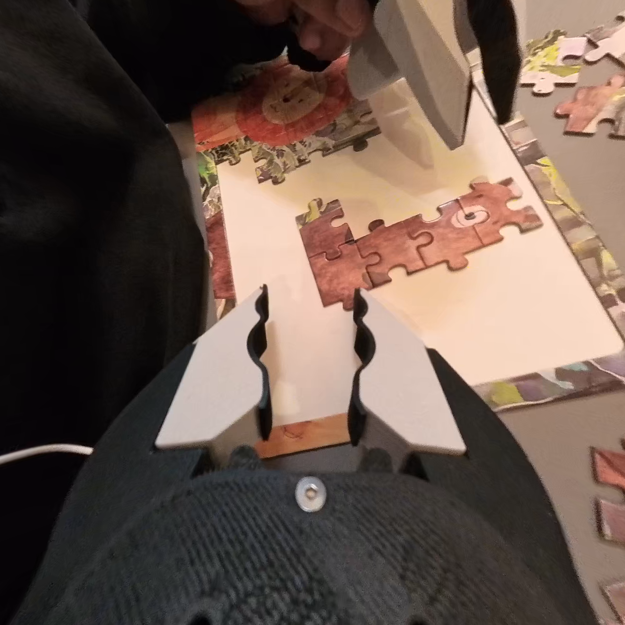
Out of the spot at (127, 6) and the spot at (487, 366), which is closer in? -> the spot at (487, 366)
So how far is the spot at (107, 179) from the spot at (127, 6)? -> approx. 13.3 centimeters
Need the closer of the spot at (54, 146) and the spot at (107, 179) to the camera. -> the spot at (54, 146)
